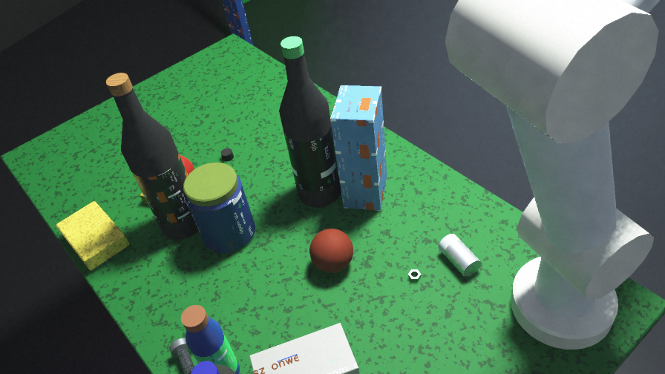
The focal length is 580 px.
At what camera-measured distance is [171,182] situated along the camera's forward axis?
0.893 meters

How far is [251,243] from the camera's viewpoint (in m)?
0.956

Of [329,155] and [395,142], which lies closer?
[329,155]

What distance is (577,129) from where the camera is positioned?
0.429m

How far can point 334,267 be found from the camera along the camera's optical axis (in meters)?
0.860

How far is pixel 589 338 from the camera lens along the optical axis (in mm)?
747

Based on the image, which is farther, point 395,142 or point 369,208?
point 395,142

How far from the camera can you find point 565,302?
0.740 m

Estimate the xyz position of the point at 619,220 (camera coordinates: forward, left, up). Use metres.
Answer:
(0.650, -0.320, -0.038)

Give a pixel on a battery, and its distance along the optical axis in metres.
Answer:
[459,255], 0.854 metres

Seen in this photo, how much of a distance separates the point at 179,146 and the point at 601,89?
88.3 centimetres

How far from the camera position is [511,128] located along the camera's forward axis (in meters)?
2.107

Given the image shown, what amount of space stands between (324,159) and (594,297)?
434 millimetres

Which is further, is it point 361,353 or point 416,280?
point 416,280

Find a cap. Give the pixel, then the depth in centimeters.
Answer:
[227, 154], 109.1 centimeters

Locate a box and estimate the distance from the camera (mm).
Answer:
(360, 146), 873 mm

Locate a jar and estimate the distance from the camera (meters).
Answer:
(219, 207), 0.867 meters

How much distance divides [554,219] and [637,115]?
1735 millimetres

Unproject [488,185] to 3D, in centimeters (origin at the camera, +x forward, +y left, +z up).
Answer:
(193.2, -51.8, 0.6)

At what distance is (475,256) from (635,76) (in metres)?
0.466

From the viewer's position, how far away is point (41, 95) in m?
2.605
